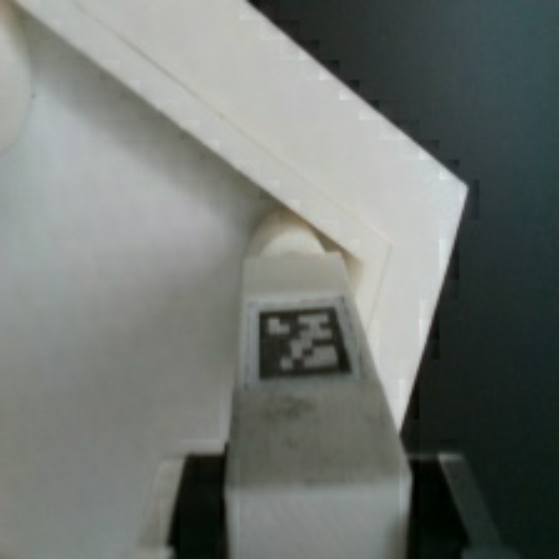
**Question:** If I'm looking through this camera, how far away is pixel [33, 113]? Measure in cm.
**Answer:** Pixel [33, 113] sits about 14.2 cm away.

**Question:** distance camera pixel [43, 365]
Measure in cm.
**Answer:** 15.5 cm.

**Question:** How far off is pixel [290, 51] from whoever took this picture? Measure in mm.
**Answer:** Around 123 mm.

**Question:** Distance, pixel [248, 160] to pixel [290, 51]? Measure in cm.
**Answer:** Around 2.3 cm, point to point.

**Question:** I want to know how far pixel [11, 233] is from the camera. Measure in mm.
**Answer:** 147 mm from the camera.

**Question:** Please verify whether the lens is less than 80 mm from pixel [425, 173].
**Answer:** No.

